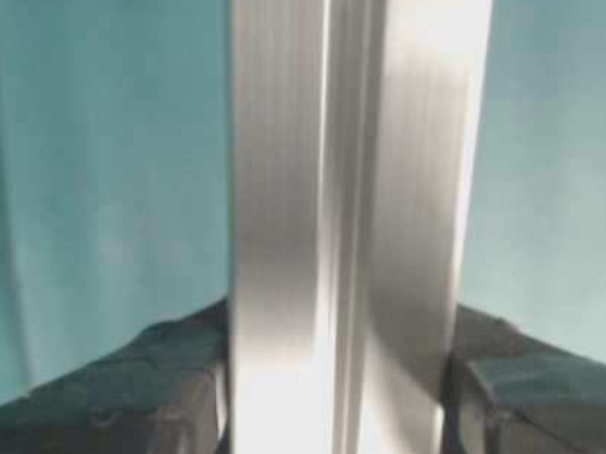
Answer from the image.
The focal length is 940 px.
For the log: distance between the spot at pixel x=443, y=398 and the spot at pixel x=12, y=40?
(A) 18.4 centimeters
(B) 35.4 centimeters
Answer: (B)
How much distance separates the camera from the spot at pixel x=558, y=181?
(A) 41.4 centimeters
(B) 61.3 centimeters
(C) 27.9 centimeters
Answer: (A)
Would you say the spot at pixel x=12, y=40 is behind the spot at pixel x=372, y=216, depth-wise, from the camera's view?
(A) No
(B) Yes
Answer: (B)
